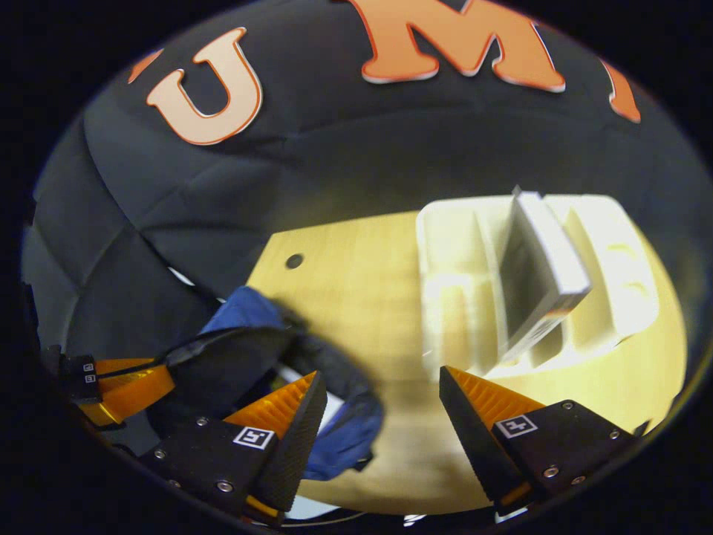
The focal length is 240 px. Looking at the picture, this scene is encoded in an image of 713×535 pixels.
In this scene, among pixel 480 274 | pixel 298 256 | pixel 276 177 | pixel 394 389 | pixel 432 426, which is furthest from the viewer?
pixel 298 256

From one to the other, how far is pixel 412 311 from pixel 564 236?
29.0 centimetres

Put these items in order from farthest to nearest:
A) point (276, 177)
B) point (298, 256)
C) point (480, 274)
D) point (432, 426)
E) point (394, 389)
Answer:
point (298, 256) > point (276, 177) > point (480, 274) > point (394, 389) > point (432, 426)

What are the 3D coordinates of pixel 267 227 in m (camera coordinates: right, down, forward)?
(-0.247, -0.126, 0.624)

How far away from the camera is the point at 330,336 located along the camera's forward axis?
16.66 inches

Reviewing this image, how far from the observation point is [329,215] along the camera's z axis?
59.9 cm

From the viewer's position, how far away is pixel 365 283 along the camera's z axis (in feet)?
1.580

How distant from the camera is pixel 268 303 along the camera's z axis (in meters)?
0.383

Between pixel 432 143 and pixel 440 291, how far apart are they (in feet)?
1.011

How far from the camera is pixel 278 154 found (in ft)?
1.334

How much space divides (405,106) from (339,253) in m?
0.393

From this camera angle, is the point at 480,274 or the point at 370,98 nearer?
the point at 370,98

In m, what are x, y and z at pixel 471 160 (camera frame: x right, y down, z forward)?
(0.218, -0.235, 0.378)

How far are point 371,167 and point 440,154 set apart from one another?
138 millimetres

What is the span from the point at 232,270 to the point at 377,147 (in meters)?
0.642

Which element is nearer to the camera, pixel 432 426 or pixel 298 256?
pixel 432 426

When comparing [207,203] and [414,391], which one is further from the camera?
[207,203]

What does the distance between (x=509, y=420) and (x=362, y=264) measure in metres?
0.470

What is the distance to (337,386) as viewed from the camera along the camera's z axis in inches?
12.69

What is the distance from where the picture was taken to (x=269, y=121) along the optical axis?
0.326 m

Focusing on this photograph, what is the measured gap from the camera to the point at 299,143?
1.242 feet

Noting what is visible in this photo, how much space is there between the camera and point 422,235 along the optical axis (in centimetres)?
30.0

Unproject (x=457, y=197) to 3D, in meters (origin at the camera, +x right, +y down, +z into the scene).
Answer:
(0.228, -0.184, 0.491)
